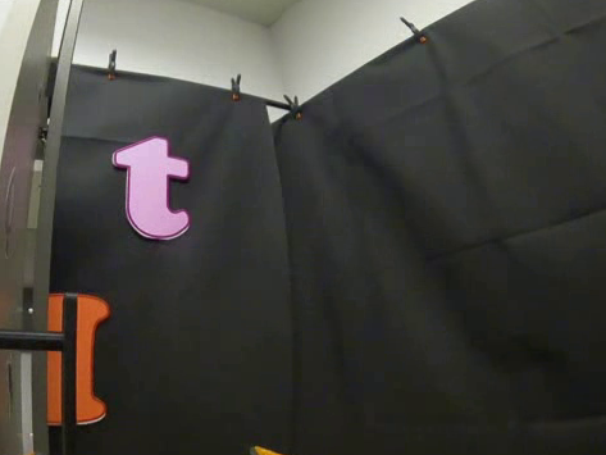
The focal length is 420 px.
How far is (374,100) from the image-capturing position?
13.62 inches

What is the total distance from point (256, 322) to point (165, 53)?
1.602 ft

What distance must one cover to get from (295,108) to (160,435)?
1.239ft

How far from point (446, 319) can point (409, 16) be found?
45.4cm

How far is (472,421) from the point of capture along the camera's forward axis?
0.229 metres

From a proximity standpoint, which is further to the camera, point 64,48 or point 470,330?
point 470,330

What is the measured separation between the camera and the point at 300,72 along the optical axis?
0.675 meters

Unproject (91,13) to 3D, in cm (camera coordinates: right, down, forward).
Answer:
(-28.3, -39.6, 50.2)

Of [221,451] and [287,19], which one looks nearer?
[221,451]

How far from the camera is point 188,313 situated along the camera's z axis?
293 mm

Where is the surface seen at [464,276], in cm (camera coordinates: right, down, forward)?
(11.3, 3.2, 26.4)

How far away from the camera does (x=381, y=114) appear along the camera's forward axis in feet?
1.110

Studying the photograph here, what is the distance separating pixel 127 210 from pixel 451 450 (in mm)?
307

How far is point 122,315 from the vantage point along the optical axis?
0.258 meters

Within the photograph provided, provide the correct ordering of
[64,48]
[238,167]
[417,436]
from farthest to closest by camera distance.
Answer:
[238,167] > [417,436] > [64,48]

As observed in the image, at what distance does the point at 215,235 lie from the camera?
13.08 inches

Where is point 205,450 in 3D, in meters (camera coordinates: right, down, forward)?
(-0.060, 0.190, 0.262)

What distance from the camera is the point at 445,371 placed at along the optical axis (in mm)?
254

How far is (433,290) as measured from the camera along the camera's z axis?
0.278m

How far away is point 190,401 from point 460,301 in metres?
0.209

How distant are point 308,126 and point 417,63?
0.145 meters

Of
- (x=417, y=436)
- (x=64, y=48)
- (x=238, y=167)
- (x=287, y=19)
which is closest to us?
(x=64, y=48)

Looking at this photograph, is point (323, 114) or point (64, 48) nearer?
point (64, 48)
